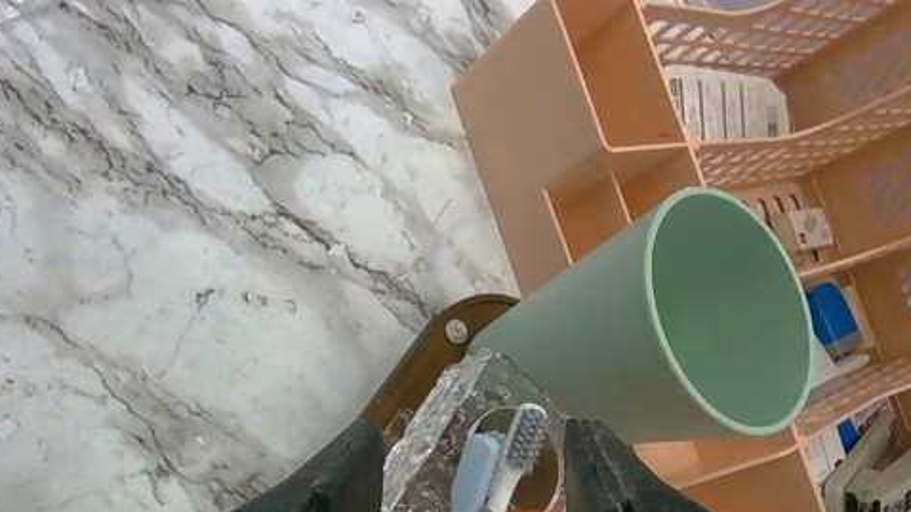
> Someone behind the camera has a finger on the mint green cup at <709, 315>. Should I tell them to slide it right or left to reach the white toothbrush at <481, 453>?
Left.
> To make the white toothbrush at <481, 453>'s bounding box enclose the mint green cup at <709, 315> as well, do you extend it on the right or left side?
Right.
